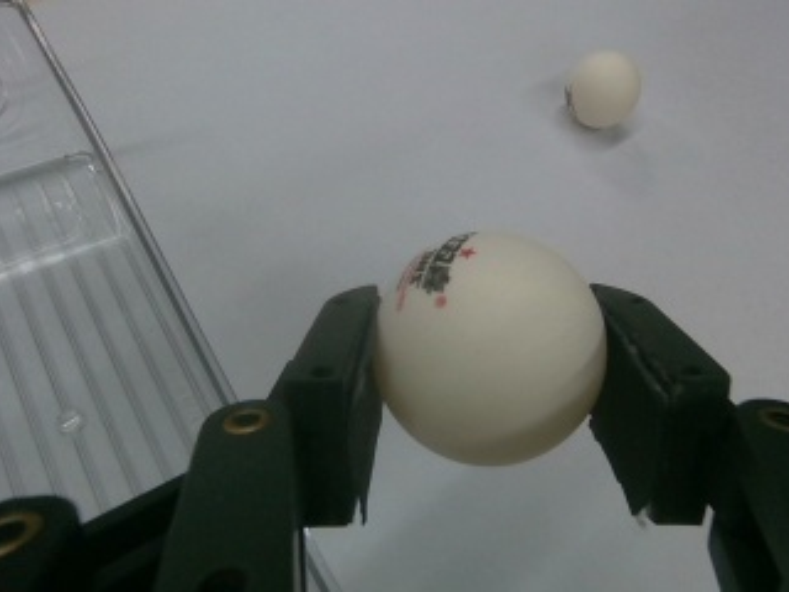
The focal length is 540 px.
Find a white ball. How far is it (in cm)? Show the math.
Location: (602, 90)
Edges: (604, 53), (604, 127)
Size in pixels = 127 - 53 = 74 px
True size: about 3.7 cm
Depth = focal length * true size / size in pixels = 540 * 3.7 / 74 = 27.0 cm
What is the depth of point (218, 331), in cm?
21.2
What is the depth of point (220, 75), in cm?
28.5
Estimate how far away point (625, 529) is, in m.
0.197
